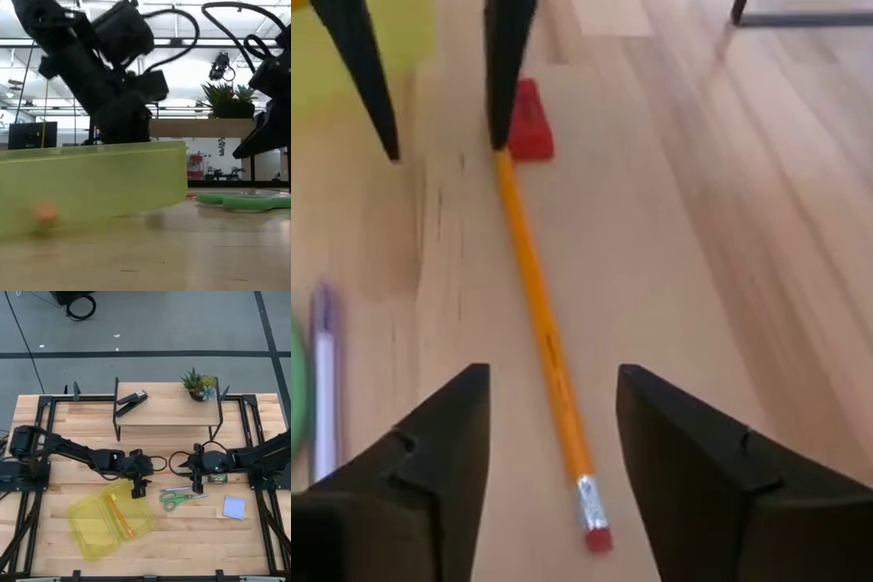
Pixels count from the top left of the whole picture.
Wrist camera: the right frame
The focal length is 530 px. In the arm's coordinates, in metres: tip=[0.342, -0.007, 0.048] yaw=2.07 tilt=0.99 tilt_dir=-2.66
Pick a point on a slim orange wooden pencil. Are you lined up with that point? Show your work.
Slim orange wooden pencil: at (541, 315)
Spot straight below the gripper: (539, 467)
Error right in the picture ≈ 0.001 m
Error up in the picture ≈ 0.051 m
Picture right, in the arm's axes = (cos(yaw), sin(yaw)) = (cos(2.07), sin(2.07)) = (-0.479, 0.878)
Picture up, in the arm's axes = (-sin(yaw), cos(yaw)) = (-0.878, -0.479)
Move = error right × picture right + error up × picture up = 0.001 × (-0.479, 0.878) + 0.051 × (-0.878, -0.479) = (-0.045, -0.024) m
New position = tip + move = (0.342, -0.007) + (-0.045, -0.024) = (0.297, -0.031) m
Length of the move = √((-0.045)² + (-0.024)²) = 0.051 m
Lined up (within 0.02 m)? 0.051 ≥ 0.02, so no
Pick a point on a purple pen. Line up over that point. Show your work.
Purple pen: at (326, 380)
Spot straight below the gripper: (539, 467)
Error right in the picture ≈ -0.067 m
Error up in the picture ≈ 0.025 m
Picture right, in the arm's axes = (cos(yaw), sin(yaw)) = (cos(2.07), sin(2.07)) = (-0.479, 0.878)
Picture up, in the arm's axes = (-sin(yaw), cos(yaw)) = (-0.878, -0.479)
Move = error right × picture right + error up × picture up = -0.067 × (-0.479, 0.878) + 0.025 × (-0.878, -0.479) = (0.010, -0.071) m
New position = tip + move = (0.342, -0.007) + (0.010, -0.071) = (0.352, -0.078) m
Length of the move = √(0.010² + (-0.071)²) = 0.072 m
Lined up before moving (within 0.02 m)? 0.072 ≥ 0.02, so no
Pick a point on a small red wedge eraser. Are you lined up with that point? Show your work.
Small red wedge eraser: at (527, 120)
Spot straight below the gripper: (539, 467)
Error right in the picture ≈ -0.001 m
Error up in the picture ≈ 0.150 m
Picture right, in the arm's axes = (cos(yaw), sin(yaw)) = (cos(2.07), sin(2.07)) = (-0.479, 0.878)
Picture up, in the arm's axes = (-sin(yaw), cos(yaw)) = (-0.878, -0.479)
Move = error right × picture right + error up × picture up = -0.001 × (-0.479, 0.878) + 0.150 × (-0.878, -0.479) = (-0.131, -0.073) m
New position = tip + move = (0.342, -0.007) + (-0.131, -0.073) = (0.211, -0.080) m
Length of the move = √((-0.131)² + (-0.073)²) = 0.150 m
Lined up (within 0.02 m)? 0.150 ≥ 0.02, so no
